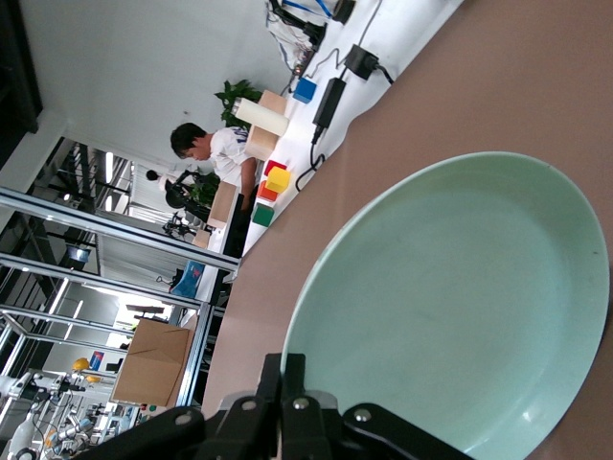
1. depth of the point at (340, 56)
Give it in centimeters. No need to be exact. Digits only.
95
2. What distance is there between the point at (371, 242) and the point at (502, 328), in centimeters? No need to be exact. Digits only.
10
3. I'm wondering how far the point at (304, 111) is from the point at (365, 330). Give it in centimeters. No need to be exact. Digits only.
105
4. What's the distance from my viewpoint to the point at (403, 394), in centimeters? No need to be exact. Digits only.
18
